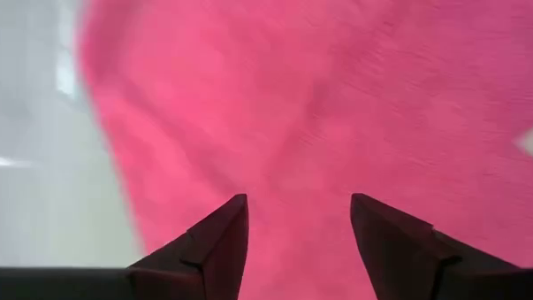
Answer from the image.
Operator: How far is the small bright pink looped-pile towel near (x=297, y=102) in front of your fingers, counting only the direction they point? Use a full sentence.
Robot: Along the gripper's pointing direction, the small bright pink looped-pile towel near (x=297, y=102) lies ahead of the fingertips by 8.2 centimetres.
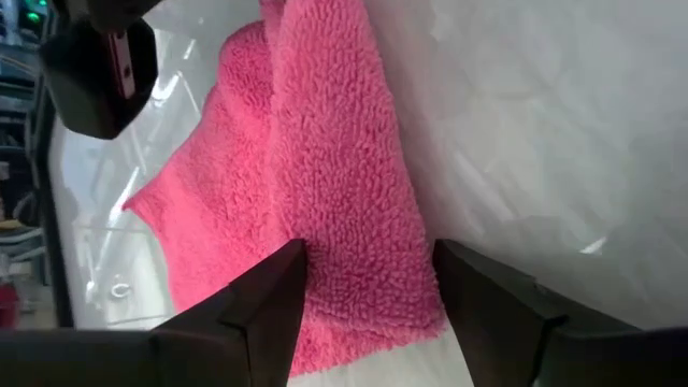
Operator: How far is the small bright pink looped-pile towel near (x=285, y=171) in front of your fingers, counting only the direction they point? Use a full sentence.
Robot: Along the gripper's pointing direction, the small bright pink looped-pile towel near (x=285, y=171) lies ahead of the fingertips by 1.3 centimetres.
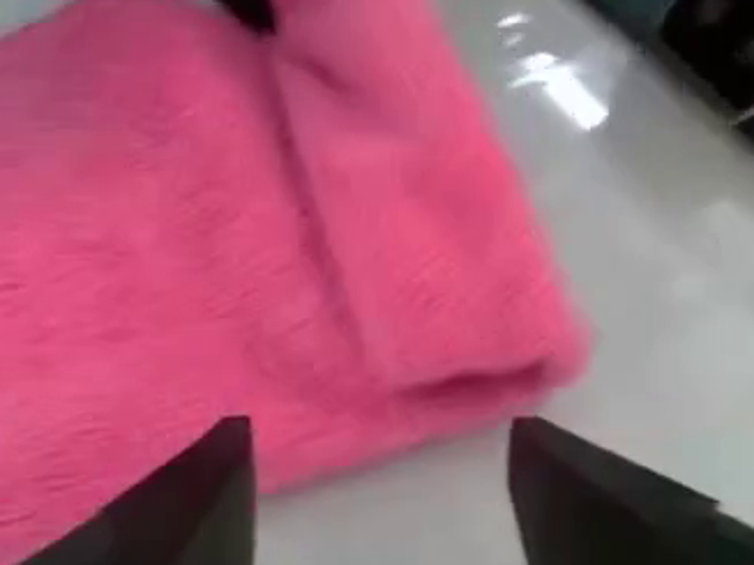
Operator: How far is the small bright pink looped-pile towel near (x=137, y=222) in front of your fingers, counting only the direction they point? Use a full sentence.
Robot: Along the gripper's pointing direction, the small bright pink looped-pile towel near (x=137, y=222) lies ahead of the fingertips by 8.4 centimetres.
